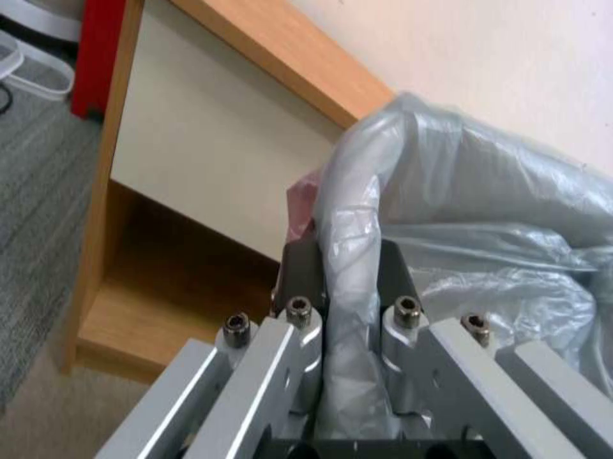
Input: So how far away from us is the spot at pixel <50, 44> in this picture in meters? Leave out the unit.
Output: 0.793
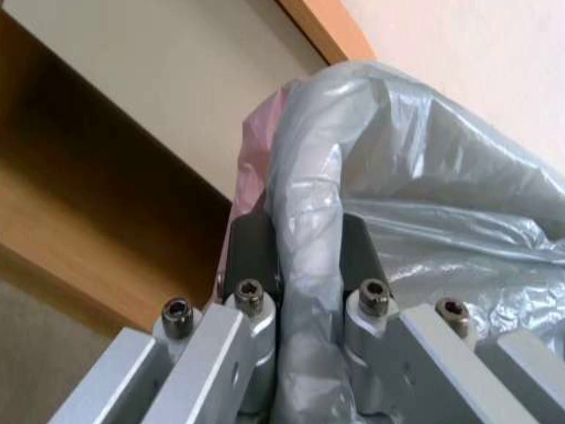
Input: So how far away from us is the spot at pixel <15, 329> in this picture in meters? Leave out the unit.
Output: 0.413
